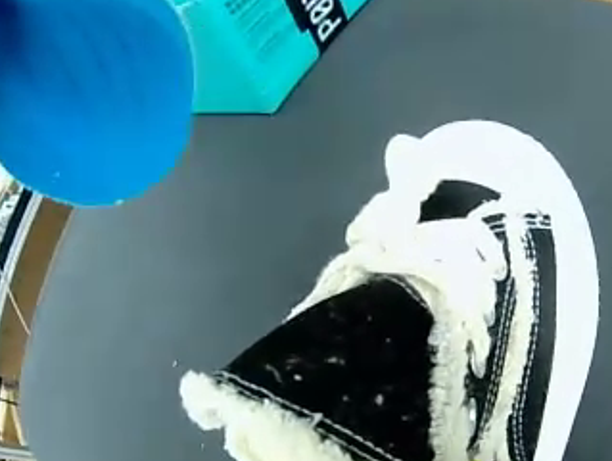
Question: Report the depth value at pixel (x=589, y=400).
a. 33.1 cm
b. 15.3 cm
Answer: b

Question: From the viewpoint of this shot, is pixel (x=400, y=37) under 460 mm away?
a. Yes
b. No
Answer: a

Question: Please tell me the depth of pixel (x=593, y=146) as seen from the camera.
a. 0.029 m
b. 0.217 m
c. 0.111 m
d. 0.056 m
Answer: b

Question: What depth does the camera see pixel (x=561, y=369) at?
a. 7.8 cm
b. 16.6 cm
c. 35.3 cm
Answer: b

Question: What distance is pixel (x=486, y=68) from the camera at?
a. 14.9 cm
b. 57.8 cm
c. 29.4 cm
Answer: c

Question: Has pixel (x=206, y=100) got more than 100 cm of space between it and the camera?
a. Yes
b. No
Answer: b

